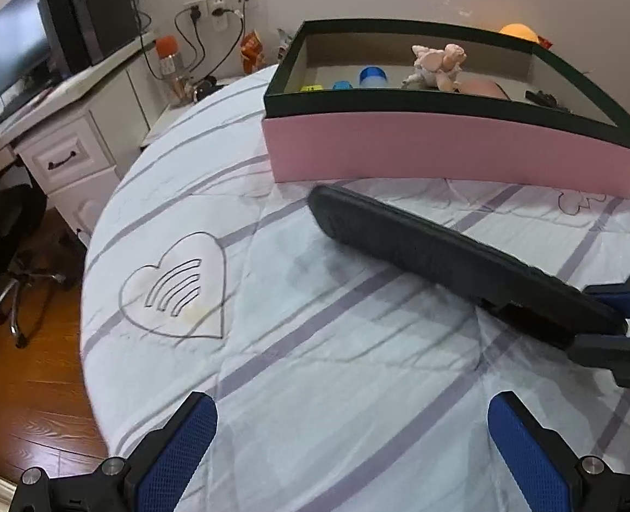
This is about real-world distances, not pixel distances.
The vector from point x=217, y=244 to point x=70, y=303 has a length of 135.8 cm.
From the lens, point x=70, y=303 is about 111.1 cm away.
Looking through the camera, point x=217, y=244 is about 17.5 cm away.
